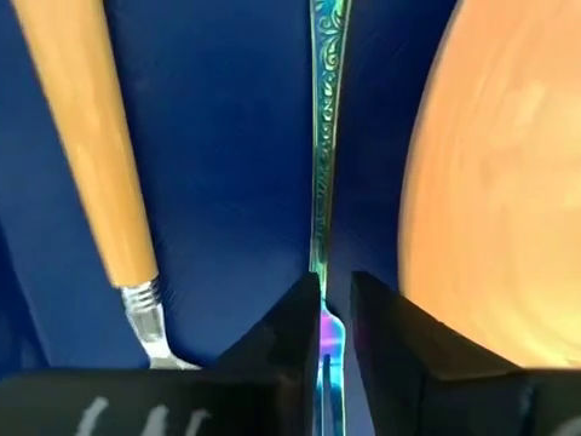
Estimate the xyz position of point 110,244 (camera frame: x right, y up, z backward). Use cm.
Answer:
(-4.8, -0.7, -10.5)

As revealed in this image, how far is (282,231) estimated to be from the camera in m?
0.116

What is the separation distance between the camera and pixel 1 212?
0.347 ft

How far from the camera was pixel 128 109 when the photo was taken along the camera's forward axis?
100 mm

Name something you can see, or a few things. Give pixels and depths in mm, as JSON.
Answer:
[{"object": "slim fork", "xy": [324, 144], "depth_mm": 107}, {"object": "orange-handled spoon", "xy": [87, 144], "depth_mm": 95}]

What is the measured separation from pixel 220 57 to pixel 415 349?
80 millimetres

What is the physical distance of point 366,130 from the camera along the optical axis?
107 millimetres

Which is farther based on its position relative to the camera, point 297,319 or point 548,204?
point 548,204

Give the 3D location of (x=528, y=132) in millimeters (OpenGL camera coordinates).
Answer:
(68, 24, -111)

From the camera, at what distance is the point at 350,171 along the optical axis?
11.1 cm

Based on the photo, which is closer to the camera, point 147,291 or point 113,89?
point 113,89

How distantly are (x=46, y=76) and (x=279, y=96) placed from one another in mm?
54

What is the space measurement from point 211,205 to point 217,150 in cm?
1.6

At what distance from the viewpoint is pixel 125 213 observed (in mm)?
104

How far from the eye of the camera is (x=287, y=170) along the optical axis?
0.359ft

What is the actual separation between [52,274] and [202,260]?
0.141ft

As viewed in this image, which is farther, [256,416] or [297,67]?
[297,67]

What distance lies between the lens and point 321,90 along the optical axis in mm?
102
